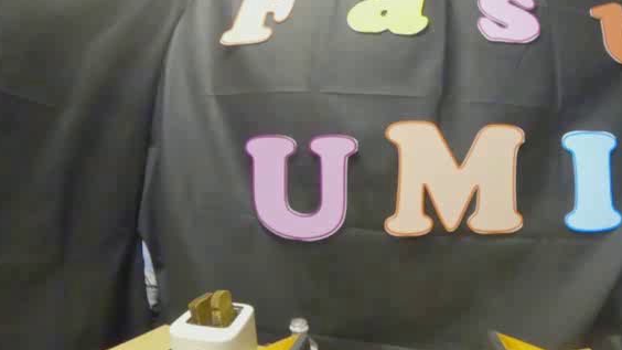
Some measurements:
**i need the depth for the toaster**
about 51.9 cm

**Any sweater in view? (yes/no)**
no

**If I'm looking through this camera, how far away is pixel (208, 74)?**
about 108.8 cm

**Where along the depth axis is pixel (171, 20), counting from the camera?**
about 114.0 cm

